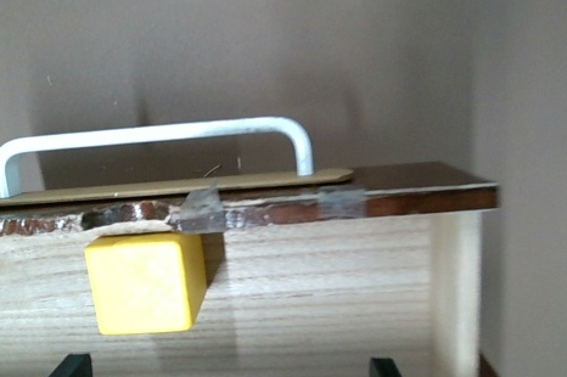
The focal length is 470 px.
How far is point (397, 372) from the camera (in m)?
0.135
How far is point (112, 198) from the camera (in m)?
0.233
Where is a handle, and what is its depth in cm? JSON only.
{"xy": [7, 156], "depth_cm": 24.4}
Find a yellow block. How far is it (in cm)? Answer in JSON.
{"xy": [147, 277], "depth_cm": 23.4}
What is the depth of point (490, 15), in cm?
35.3
